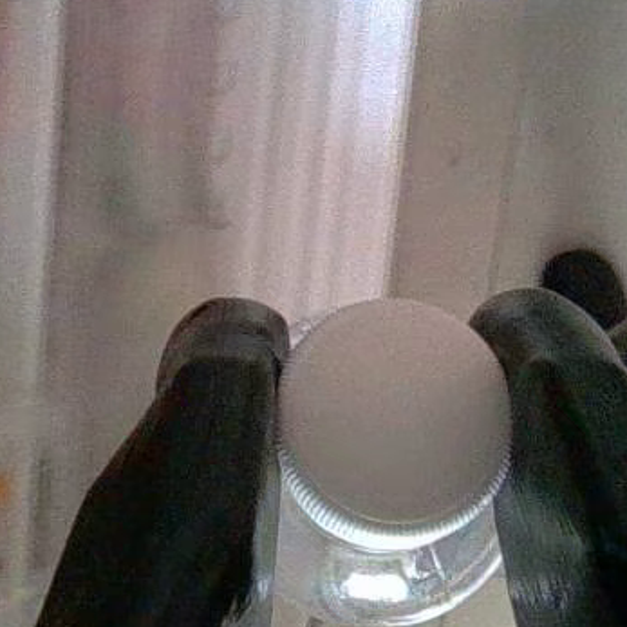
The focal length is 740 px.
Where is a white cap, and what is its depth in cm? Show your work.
Location: (393, 441)
Edge pixels: (394, 300), (394, 548)
Size in pixels = 548 - 300 = 248 px
Physical size ≈ 2.8 cm
Depth = focal length × physical size / size in pixels = 740 × 2.8 / 248 = 8.4 cm
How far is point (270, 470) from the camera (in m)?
0.077
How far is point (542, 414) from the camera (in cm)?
7.7
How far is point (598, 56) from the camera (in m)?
0.621
